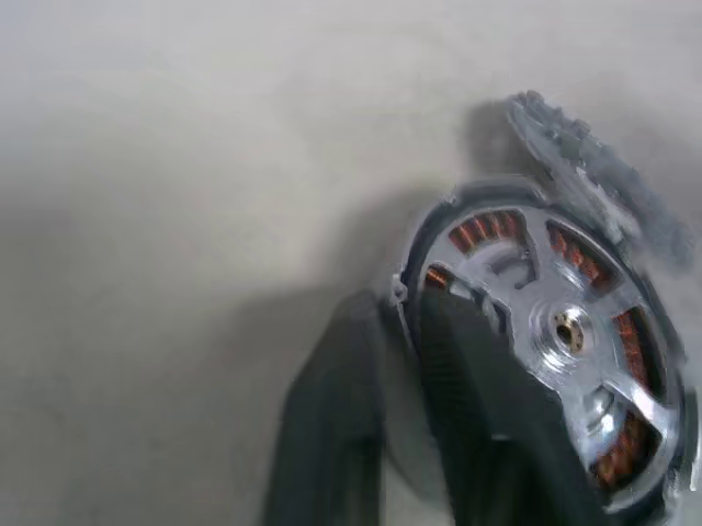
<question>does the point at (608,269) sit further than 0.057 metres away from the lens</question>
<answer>Yep.</answer>
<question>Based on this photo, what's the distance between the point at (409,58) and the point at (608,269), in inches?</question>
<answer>~4.7 inches.</answer>
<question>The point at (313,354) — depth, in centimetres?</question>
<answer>~7.3 centimetres.</answer>
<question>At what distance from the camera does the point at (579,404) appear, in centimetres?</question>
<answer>~10.8 centimetres.</answer>
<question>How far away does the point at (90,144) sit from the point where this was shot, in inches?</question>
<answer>~4.6 inches.</answer>
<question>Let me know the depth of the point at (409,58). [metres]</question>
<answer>~0.186 metres.</answer>
